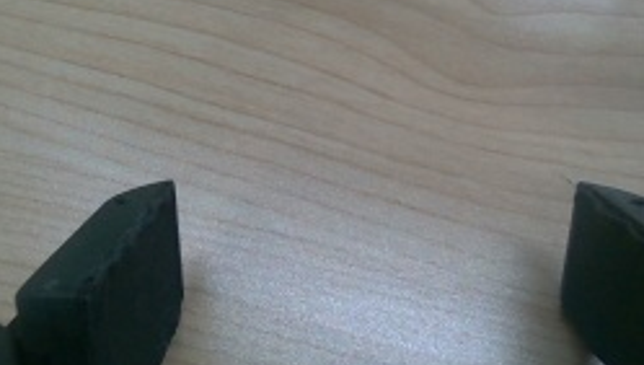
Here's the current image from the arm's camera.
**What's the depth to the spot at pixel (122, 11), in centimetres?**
14.2 cm

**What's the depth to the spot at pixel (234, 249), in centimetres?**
11.0 cm

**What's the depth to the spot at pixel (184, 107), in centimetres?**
12.7 cm

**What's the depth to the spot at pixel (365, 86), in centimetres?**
13.0 cm

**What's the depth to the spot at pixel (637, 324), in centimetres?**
7.4 cm

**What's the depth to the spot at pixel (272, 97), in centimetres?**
12.8 cm

